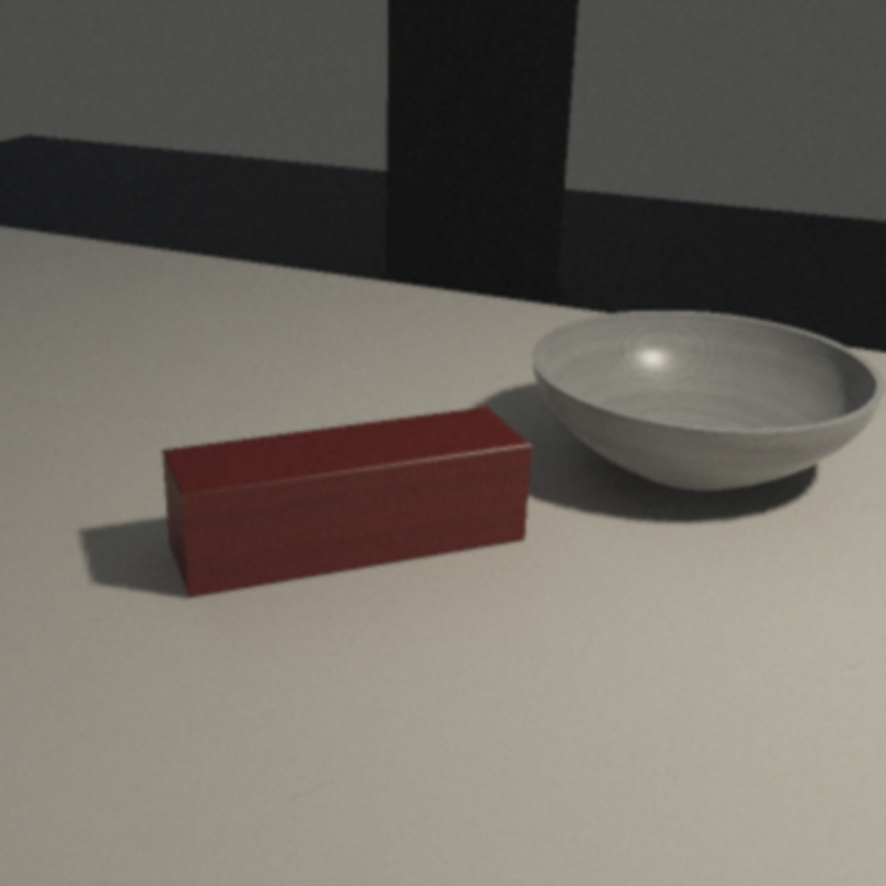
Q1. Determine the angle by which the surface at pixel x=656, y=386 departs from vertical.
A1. roughly 51 degrees

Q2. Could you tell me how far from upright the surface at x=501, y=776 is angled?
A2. roughly 90 degrees

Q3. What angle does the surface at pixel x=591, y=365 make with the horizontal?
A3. roughly 51 degrees

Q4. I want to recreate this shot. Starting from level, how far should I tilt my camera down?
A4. roughly 24 degrees

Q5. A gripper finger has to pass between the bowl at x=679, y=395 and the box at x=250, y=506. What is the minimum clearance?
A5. roughly 1.5 inches

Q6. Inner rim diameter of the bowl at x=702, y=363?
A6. roughly 6.9 inches

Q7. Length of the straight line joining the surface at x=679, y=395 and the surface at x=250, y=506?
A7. roughly 12.2 inches

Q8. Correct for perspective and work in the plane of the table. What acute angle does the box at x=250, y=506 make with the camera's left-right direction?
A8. roughly 22 degrees

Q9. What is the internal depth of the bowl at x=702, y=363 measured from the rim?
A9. roughly 2.1 inches

